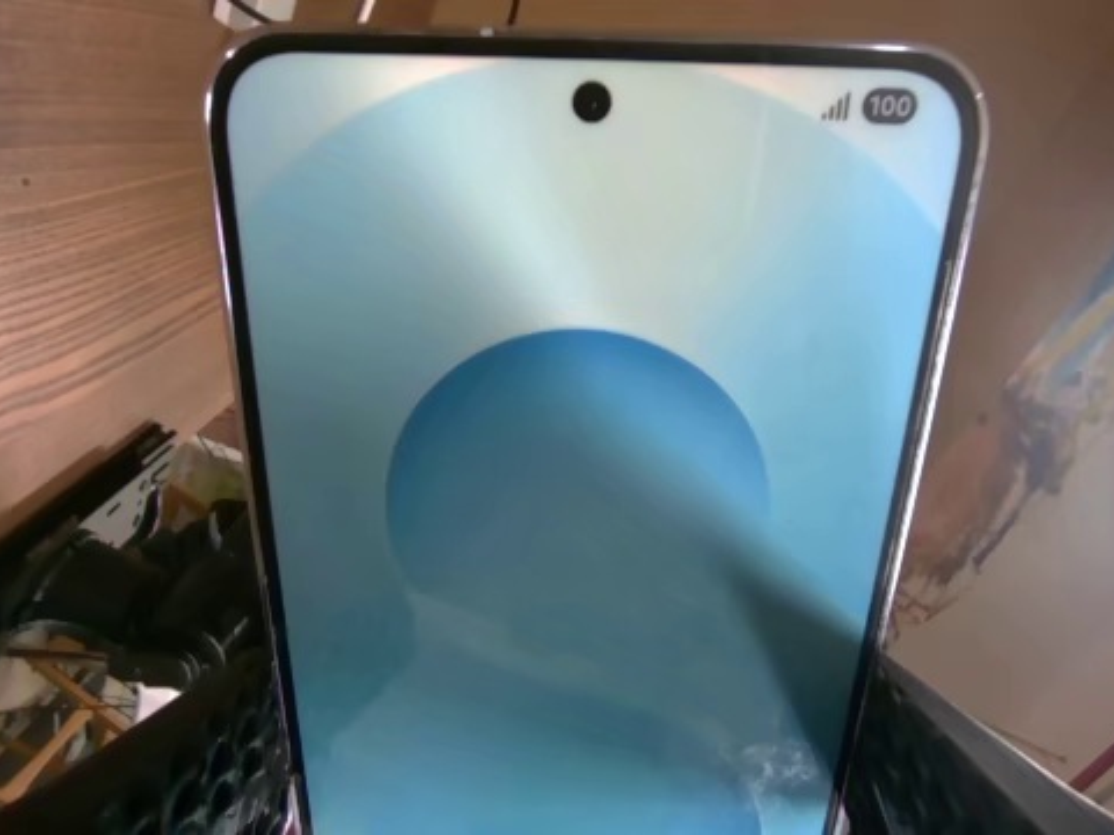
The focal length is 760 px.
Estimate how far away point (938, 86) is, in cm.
6.6
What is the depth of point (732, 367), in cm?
7.6
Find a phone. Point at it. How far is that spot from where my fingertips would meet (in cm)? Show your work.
Where the fingertips would meet: at (562, 685), depth ≈ 9.5 cm
Phone: at (592, 247), depth ≈ 7.2 cm
Ahead = object depth - fingertip depth = 7.2 - 9.5 = -2.3 cm
Right of the fingertips ≈ 0.3 cm
Down from the fingertips ≈ -5.0 cm
Straight-line distance = √(ahead² + right² + down²) = √((-2.3)² + 0.3² + (-5.0)²) = 5.5 cm
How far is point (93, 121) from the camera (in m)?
0.375
